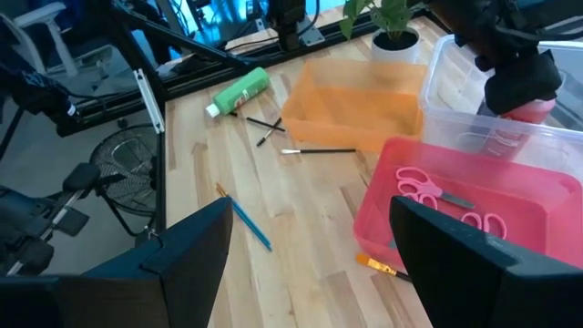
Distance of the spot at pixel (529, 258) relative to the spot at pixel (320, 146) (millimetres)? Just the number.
524
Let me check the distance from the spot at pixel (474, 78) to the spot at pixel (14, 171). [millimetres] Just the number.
2707
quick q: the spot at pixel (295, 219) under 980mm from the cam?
yes
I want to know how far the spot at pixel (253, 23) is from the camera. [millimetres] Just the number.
2456
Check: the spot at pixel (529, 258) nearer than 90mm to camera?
yes
